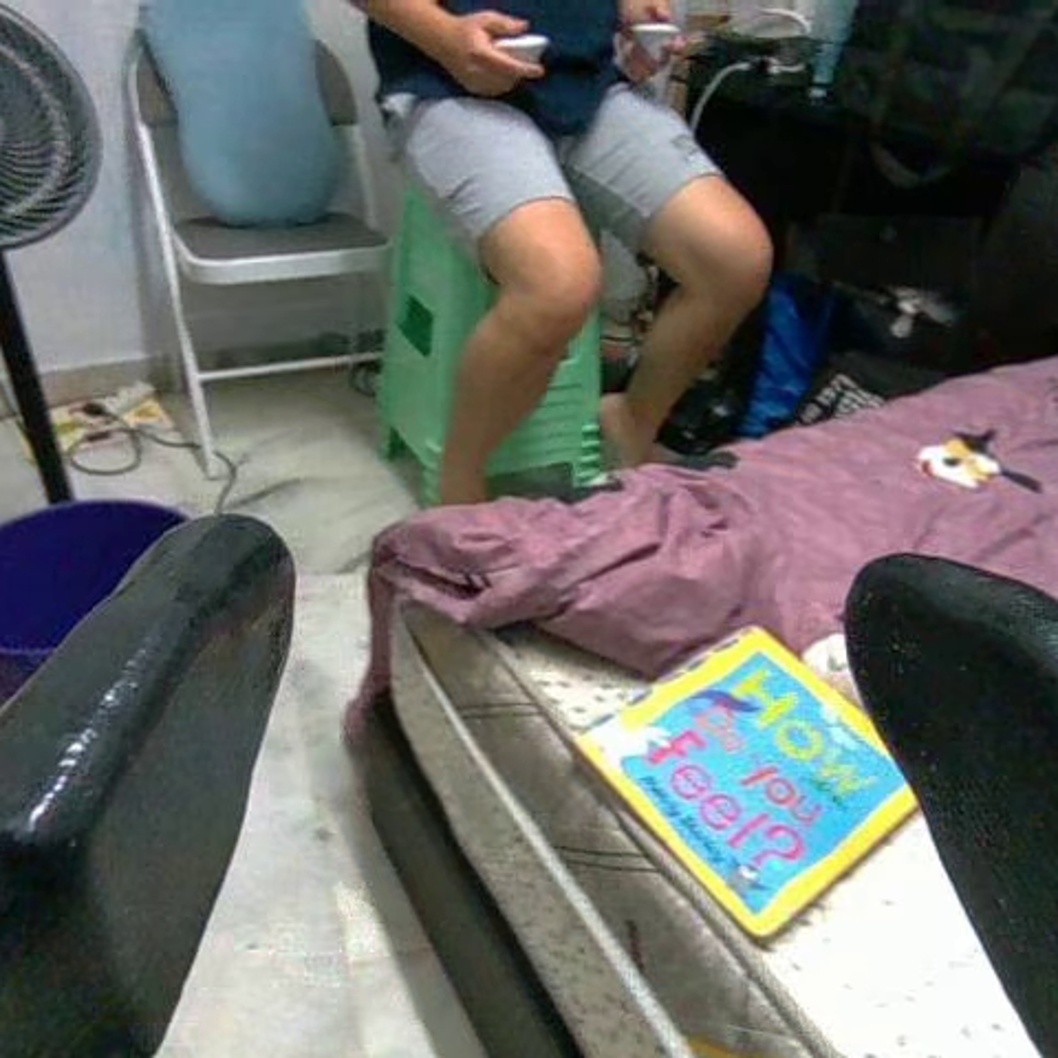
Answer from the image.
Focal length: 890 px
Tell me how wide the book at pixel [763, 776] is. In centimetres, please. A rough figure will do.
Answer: 17 cm
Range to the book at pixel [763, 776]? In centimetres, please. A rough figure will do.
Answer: 58 cm
